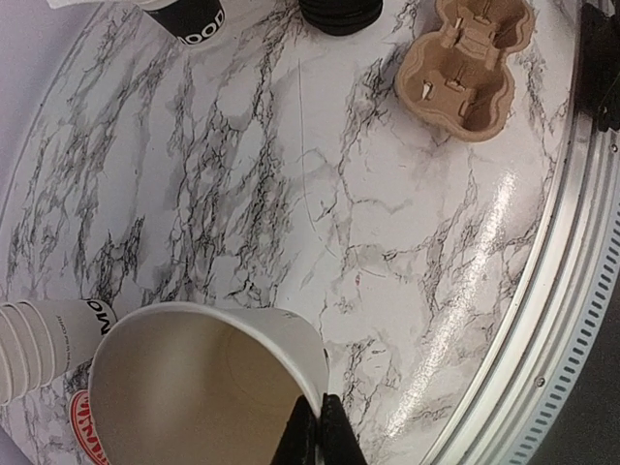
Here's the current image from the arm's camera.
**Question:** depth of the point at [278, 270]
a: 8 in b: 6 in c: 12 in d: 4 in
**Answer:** c

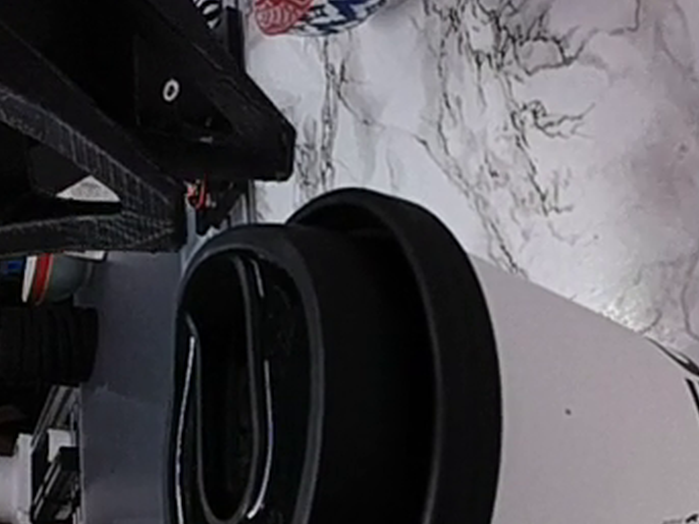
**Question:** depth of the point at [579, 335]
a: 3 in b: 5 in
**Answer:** b

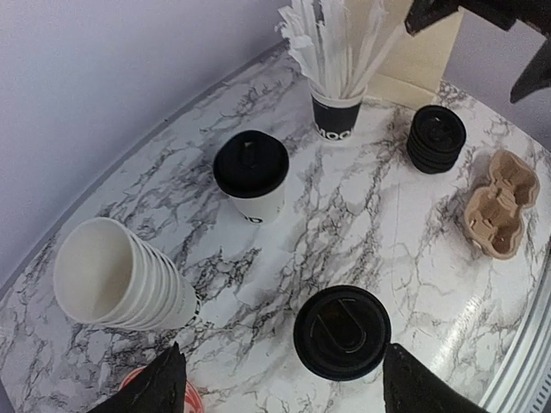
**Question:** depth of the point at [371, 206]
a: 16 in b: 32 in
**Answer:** a

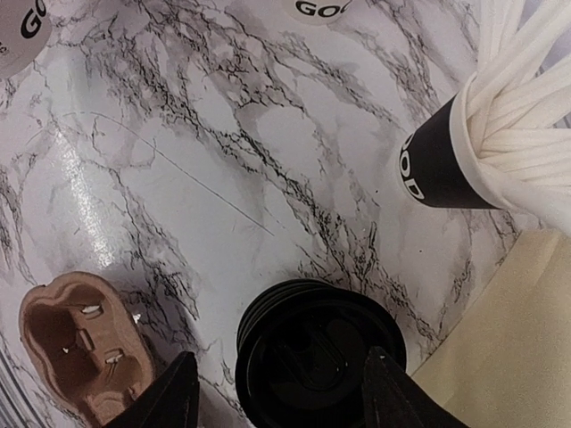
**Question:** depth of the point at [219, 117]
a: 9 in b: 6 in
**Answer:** a

